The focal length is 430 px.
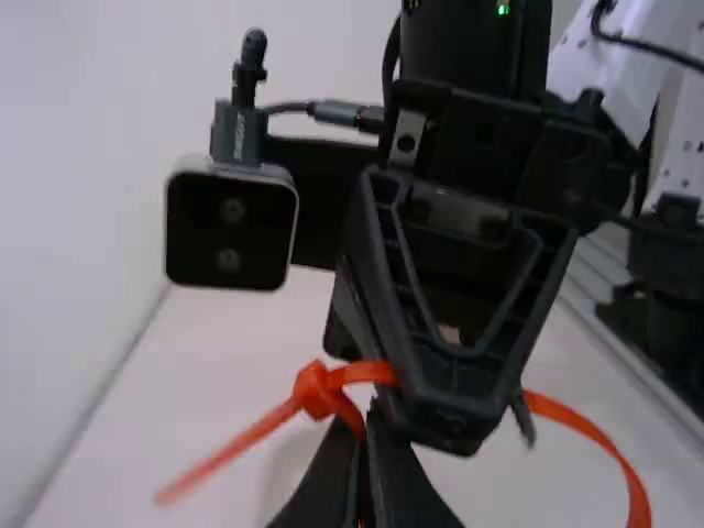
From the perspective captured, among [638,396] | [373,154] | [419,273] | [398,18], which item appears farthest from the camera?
[638,396]

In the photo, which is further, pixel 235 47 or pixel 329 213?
pixel 235 47

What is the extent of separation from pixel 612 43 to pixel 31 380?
67.6 cm

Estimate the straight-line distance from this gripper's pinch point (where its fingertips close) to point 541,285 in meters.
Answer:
0.05

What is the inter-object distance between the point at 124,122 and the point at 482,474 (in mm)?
846

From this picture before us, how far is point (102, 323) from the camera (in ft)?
2.26

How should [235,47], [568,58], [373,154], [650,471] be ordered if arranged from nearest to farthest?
[373,154] < [568,58] < [650,471] < [235,47]

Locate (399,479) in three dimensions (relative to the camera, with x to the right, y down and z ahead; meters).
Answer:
(0.006, 0.030, 0.062)

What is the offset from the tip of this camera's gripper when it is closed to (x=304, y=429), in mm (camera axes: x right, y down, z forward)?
(-67, 153, 403)

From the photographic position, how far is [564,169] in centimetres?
12.3

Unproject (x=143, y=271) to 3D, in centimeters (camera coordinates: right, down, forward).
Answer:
(-43.6, 0.6, 85.4)

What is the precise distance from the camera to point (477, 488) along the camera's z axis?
1.301ft

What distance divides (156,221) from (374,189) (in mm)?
907

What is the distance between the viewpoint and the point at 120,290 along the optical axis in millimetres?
760

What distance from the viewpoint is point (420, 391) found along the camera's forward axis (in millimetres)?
70

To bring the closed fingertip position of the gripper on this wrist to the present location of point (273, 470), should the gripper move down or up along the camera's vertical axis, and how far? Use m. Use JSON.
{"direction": "down", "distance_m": 0.163}

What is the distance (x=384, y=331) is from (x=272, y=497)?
1.262 ft

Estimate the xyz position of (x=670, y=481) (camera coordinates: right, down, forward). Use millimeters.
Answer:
(269, 185, 370)

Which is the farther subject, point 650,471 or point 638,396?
point 638,396

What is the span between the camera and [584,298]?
0.58 m

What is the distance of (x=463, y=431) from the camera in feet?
0.23

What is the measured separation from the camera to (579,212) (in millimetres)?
126

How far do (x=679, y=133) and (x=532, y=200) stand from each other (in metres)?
0.30

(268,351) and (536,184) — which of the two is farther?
(268,351)

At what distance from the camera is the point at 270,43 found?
783 millimetres

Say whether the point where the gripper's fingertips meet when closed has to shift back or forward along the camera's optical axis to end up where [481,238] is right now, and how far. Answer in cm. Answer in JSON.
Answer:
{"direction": "forward", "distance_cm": 3.0}

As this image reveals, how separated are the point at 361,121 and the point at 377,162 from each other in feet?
0.11
